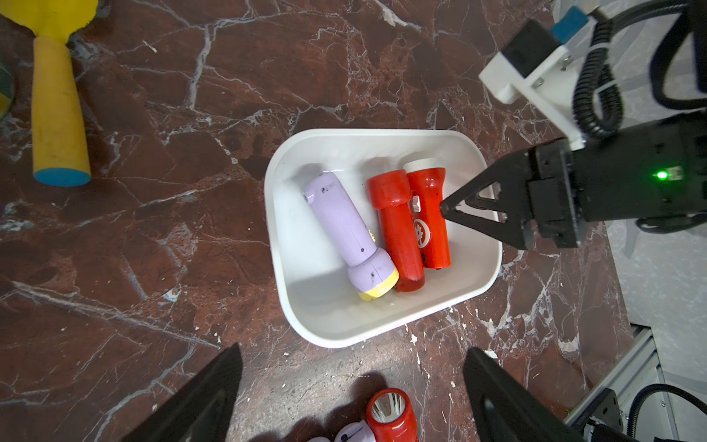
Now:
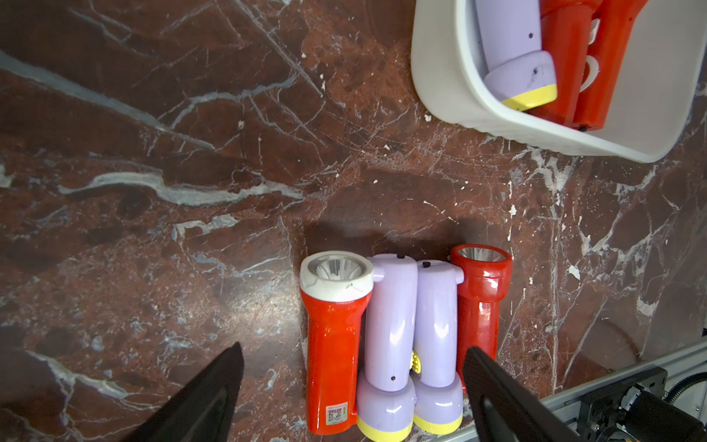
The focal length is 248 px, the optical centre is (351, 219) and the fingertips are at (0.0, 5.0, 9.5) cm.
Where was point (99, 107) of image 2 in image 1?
out of view
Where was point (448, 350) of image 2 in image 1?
out of view
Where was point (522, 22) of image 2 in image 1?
[353, 243]
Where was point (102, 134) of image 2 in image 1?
out of view
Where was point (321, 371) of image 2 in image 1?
out of view
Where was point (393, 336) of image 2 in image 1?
out of view
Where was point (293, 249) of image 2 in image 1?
out of view
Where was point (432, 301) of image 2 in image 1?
out of view
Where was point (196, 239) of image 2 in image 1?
out of view
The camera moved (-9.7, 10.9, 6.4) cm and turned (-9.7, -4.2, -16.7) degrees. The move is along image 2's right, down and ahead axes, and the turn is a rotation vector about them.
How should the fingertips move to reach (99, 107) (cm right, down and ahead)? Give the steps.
In image 1: out of view, so can't triangulate
Depth ≈ 13.0 cm
Right of the camera ≈ -13.3 cm
Down from the camera ≈ -5.6 cm
Offset = (right, down, depth) - fingertips = (-13.3, -5.6, 13.0) - (0.0, 5.0, 9.5) = (-13.3, -10.6, 3.5) cm
Would closing now pinch that exact spot? no
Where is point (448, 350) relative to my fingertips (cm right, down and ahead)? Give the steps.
In image 1: out of view, so can't triangulate
Depth ≈ 19.1 cm
Right of the camera ≈ 7.4 cm
Down from the camera ≈ 9.4 cm
Offset = (right, down, depth) - fingertips = (7.4, 9.4, 19.1) - (0.0, 5.0, 9.5) = (7.4, 4.4, 9.6) cm
Would closing now pinch that exact spot? no
